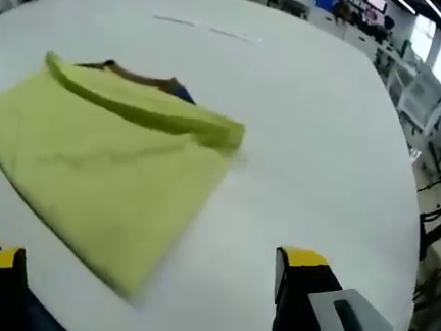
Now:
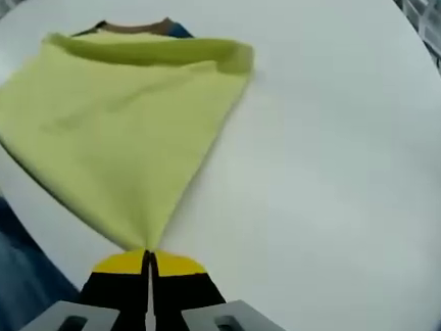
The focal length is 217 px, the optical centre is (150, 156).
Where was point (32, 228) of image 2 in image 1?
hidden
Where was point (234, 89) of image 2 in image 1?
[220, 168]
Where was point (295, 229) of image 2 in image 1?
[255, 290]
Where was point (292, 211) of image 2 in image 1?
[254, 277]
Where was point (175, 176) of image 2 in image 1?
[162, 239]
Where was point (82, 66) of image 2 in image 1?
[81, 106]
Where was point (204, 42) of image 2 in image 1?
[203, 116]
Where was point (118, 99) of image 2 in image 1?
[116, 155]
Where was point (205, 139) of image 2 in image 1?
[191, 211]
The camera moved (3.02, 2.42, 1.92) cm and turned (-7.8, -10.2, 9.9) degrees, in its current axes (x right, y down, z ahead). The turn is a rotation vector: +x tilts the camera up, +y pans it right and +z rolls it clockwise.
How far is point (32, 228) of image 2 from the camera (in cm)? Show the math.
Match in image 1: hidden, so can't triangulate
Depth by eye ≈ 15.4 cm
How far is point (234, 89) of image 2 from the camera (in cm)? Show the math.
Match in image 1: (220, 168)
Lens distortion: too large to triangulate
Depth by eye ≈ 15.8 cm
